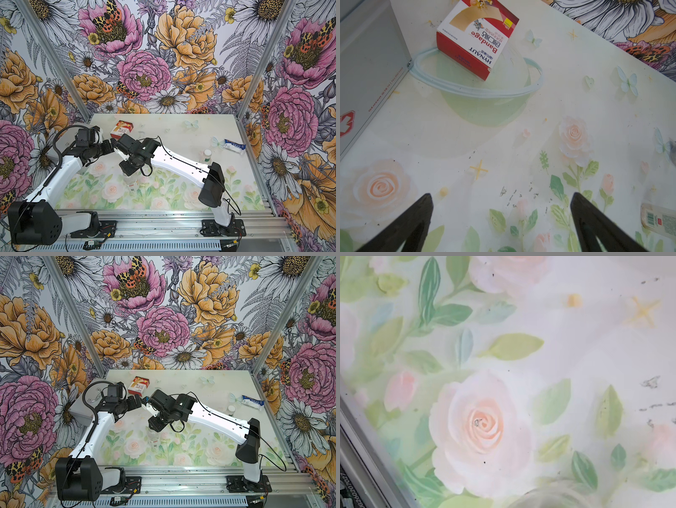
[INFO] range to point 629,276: 304mm.
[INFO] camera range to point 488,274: 345mm.
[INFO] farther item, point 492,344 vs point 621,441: Point 492,344.
